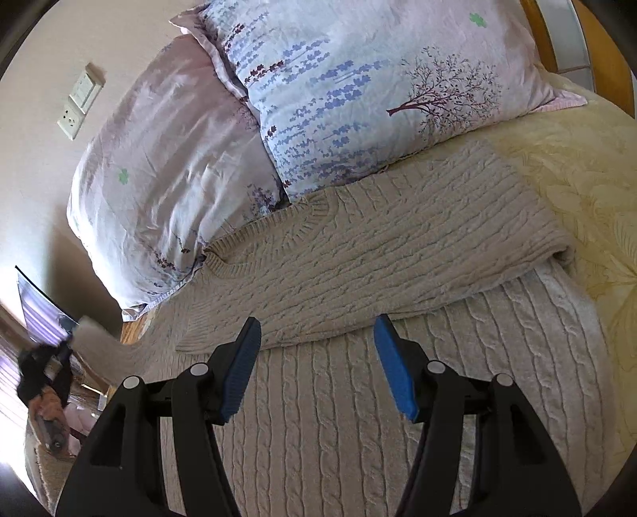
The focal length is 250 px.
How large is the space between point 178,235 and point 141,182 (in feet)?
0.314

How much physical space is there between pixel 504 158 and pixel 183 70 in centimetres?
37.6

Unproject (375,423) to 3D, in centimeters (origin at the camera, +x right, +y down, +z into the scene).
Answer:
(3.2, 9.1, 11.1)

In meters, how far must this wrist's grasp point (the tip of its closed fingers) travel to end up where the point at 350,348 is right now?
0.052

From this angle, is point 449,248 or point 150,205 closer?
point 449,248

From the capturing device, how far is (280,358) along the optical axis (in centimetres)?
20.3

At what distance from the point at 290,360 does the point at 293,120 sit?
237mm

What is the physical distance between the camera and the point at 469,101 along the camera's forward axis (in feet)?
0.577

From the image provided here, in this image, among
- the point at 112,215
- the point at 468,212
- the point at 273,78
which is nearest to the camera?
the point at 468,212

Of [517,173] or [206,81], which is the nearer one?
[517,173]

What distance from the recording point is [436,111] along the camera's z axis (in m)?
0.192

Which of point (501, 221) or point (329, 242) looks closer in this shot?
point (501, 221)

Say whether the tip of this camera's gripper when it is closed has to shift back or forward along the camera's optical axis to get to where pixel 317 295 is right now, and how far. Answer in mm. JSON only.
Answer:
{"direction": "forward", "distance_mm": 68}

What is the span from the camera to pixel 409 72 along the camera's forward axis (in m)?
0.174

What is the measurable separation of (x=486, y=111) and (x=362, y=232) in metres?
0.198

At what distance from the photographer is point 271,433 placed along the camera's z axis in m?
0.140

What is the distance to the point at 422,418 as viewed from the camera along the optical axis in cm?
6.1

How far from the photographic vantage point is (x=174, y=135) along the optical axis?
24.2 cm

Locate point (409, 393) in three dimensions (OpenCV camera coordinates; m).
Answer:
(0.030, 0.044, 0.068)

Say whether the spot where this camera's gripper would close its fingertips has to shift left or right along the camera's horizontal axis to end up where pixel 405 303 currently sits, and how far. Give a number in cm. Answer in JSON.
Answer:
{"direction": "right", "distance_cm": 5.6}

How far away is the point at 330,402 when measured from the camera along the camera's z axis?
140 mm

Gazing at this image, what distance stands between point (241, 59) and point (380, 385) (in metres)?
0.349

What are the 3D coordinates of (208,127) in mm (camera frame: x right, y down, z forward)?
(-137, -166, 251)

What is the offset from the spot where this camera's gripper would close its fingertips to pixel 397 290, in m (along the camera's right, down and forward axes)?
(0.053, -0.016, 0.031)

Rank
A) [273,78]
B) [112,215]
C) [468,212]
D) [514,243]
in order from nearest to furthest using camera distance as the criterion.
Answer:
[514,243]
[468,212]
[273,78]
[112,215]

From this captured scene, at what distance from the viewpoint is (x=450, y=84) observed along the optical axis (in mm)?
170

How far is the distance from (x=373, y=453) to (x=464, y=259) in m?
0.132
